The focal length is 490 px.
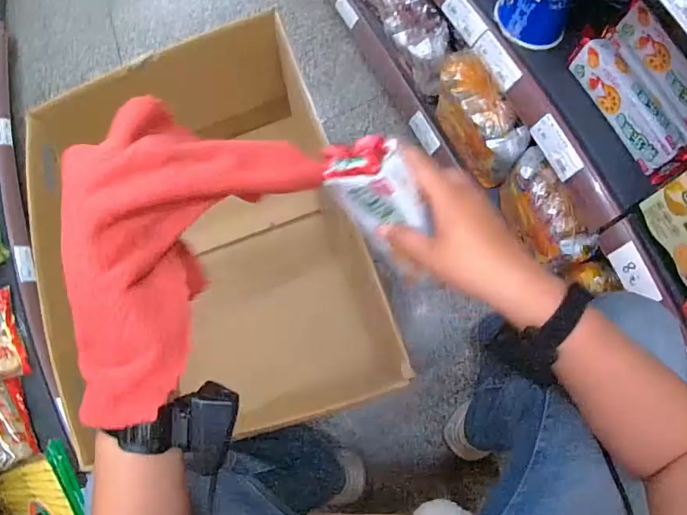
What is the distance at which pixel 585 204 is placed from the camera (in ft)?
1.786

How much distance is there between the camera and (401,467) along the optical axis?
31.56 inches

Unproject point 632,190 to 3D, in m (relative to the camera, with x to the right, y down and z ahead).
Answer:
(0.337, -0.069, 0.488)

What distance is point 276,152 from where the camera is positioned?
449 mm

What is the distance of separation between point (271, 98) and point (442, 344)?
519 millimetres

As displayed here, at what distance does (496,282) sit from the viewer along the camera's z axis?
1.144 feet

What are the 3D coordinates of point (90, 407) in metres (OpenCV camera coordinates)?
(-0.178, 0.111, 0.300)

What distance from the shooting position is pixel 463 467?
2.591 feet

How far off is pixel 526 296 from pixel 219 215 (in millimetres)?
694

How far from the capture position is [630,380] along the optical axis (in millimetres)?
288

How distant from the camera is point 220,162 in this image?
0.382 m

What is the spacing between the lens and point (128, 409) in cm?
28.7

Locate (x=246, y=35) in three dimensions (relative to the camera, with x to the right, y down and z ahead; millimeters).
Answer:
(-145, -319, 641)

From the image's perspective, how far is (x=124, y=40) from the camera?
103.7cm
